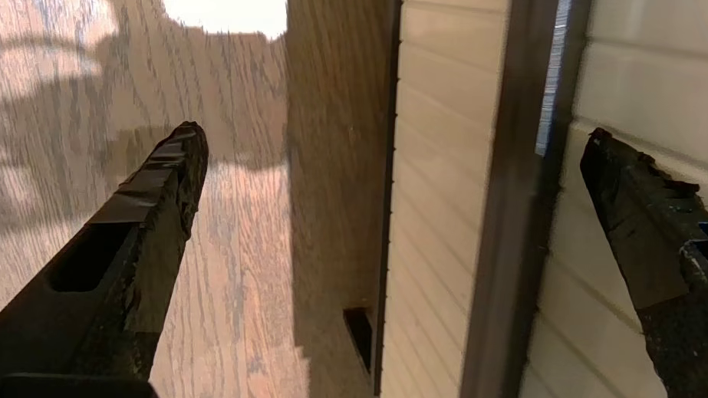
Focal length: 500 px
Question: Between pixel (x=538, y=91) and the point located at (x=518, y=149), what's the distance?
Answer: 18 mm.

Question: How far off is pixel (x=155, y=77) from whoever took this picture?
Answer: 354 mm.

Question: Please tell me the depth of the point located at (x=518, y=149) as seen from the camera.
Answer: 144 mm.

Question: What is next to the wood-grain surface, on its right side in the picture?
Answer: A cream-coloured panel with grooved lines is next to the wood-grain surface.

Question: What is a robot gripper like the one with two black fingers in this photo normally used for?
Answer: Grasping and holding objects

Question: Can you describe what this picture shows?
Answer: Two dark gripper fingers reach into view in front of a wood-grain surface with patches of light and shadow, beside cream-coloured grooved panels with dark brown edging.

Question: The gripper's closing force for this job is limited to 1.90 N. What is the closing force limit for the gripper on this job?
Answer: The gripper's closing force is limited to 1.90 N.

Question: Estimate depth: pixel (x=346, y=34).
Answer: 375 mm.

